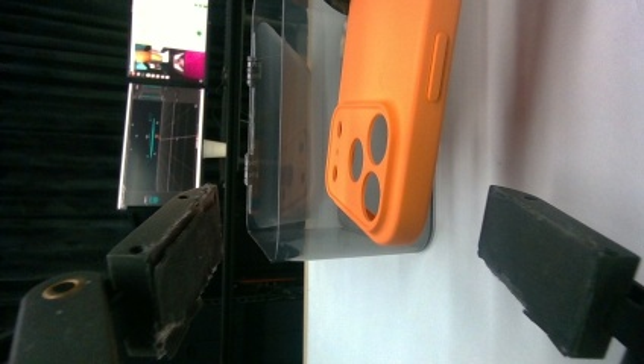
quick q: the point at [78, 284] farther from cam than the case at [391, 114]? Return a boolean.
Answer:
false
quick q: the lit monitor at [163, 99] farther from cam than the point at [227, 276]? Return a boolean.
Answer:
true
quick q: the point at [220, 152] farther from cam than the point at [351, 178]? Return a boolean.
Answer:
true
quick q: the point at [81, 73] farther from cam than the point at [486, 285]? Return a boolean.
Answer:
true
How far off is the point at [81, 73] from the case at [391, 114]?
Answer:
218.2 cm
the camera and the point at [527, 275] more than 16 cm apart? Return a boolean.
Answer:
false
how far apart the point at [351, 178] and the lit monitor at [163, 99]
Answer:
162.2 cm
